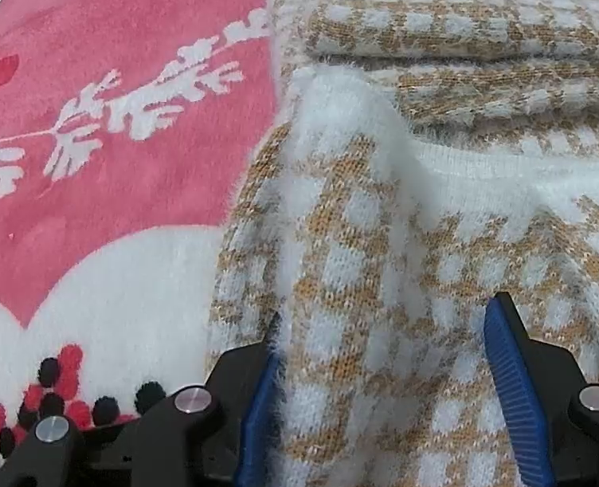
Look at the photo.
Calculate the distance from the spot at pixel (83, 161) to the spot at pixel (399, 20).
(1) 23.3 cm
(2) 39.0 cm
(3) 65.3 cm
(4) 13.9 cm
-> 4
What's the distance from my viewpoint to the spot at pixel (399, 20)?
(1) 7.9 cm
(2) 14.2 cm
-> 2
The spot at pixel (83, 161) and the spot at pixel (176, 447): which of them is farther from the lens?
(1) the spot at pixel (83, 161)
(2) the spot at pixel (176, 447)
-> 1
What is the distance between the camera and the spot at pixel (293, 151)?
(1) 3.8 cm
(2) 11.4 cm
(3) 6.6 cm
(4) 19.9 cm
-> 2
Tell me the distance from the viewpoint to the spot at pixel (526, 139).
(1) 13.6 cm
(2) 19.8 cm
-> 1
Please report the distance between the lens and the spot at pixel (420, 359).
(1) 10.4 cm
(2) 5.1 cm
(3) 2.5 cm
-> 1
